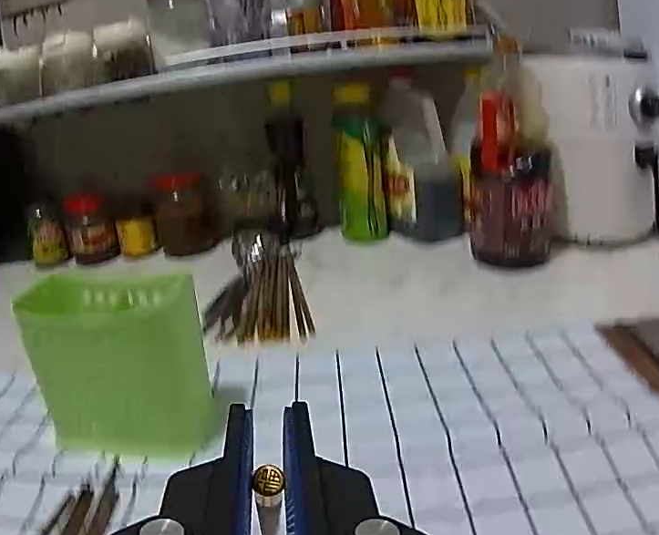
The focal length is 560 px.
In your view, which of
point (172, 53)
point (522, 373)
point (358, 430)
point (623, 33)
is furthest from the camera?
point (623, 33)

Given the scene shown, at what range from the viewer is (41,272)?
886mm

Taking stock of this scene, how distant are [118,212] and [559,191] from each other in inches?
27.64

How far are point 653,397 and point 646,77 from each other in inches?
18.81

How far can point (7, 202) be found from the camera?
0.890 metres

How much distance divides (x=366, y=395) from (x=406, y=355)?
78mm

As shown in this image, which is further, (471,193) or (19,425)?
(471,193)

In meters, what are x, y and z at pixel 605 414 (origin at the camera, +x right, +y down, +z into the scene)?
(0.233, 0.119, 0.417)

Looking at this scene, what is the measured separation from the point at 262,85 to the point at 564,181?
483 millimetres

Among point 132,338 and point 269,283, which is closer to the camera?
point 132,338

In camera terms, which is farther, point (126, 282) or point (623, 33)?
point (623, 33)

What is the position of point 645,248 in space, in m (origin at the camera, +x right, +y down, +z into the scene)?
(0.485, -0.032, 0.760)

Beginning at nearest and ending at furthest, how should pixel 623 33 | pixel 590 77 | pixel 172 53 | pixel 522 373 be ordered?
1. pixel 522 373
2. pixel 590 77
3. pixel 172 53
4. pixel 623 33

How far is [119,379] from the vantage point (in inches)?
15.50

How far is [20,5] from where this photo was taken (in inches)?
30.96

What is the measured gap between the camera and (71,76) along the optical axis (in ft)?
2.467

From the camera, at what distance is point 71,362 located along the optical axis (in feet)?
1.292

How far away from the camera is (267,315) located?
2.108 ft

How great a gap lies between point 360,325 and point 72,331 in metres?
0.324

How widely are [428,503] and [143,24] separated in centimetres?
74.1

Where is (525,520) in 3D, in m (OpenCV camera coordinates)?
(0.133, 0.164, 0.328)

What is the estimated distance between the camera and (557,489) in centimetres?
34.9

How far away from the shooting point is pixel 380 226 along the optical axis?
0.874 m
